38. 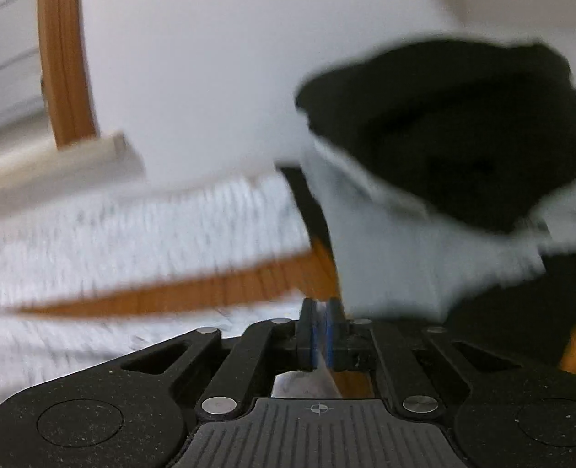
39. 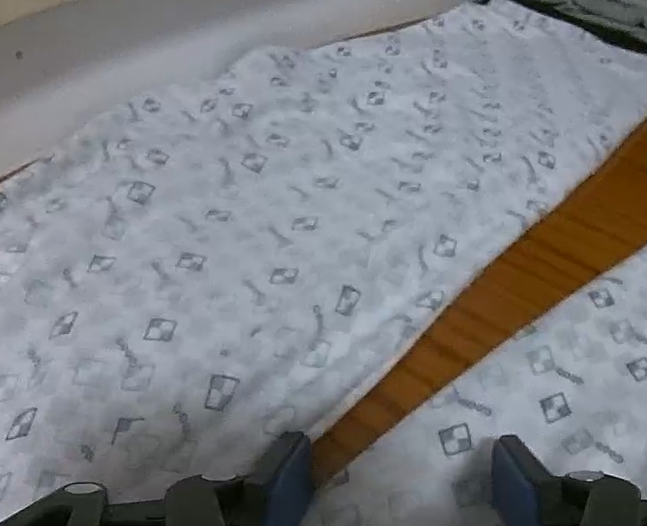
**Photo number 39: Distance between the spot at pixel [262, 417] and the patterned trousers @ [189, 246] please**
Around 8.6cm, point to point.

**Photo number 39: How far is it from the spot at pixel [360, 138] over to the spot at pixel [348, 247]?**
Estimated: 9.6cm.

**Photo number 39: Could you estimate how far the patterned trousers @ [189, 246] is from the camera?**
Roughly 23.4cm.

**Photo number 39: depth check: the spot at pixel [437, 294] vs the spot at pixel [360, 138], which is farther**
Probably the spot at pixel [360, 138].

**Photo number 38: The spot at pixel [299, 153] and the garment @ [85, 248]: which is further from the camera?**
The spot at pixel [299, 153] lies farther out.

